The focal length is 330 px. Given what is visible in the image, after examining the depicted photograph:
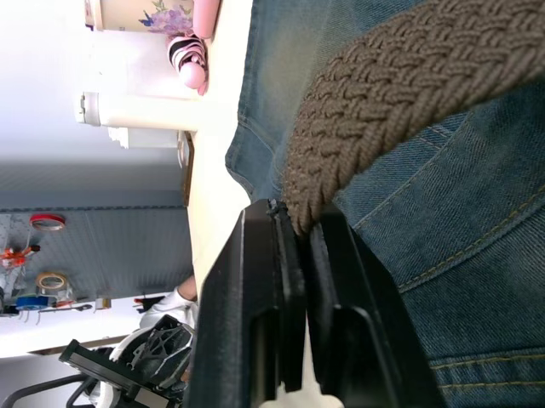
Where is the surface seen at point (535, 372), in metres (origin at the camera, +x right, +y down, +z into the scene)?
(0.090, 0.059, 0.111)

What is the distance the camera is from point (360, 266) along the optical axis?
63 millimetres

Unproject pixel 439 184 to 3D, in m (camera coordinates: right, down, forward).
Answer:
(0.074, -0.006, 0.144)

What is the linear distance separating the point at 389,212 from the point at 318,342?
0.405ft

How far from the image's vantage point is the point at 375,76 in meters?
0.069

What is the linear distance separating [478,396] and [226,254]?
0.126 metres

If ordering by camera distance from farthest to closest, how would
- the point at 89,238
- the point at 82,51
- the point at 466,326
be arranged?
the point at 89,238
the point at 82,51
the point at 466,326

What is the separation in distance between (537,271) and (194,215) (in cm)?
76.1

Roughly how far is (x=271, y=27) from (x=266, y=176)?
159mm

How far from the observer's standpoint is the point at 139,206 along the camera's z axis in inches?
39.34

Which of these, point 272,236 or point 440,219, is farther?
point 440,219

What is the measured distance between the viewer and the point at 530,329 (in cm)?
11.2

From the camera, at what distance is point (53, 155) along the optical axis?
88.7 centimetres

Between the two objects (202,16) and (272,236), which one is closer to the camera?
(272,236)

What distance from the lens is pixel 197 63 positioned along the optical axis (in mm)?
600

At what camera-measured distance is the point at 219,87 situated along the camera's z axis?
583 millimetres

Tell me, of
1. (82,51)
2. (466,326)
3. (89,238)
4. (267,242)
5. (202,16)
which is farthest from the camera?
(89,238)

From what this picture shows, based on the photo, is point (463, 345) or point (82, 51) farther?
point (82, 51)

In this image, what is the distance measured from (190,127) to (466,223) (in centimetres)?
63.1

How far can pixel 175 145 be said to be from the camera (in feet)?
2.728

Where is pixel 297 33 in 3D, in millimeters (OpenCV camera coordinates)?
(25, -147, 296)

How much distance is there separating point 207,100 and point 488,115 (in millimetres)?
608

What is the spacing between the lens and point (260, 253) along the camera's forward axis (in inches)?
2.52
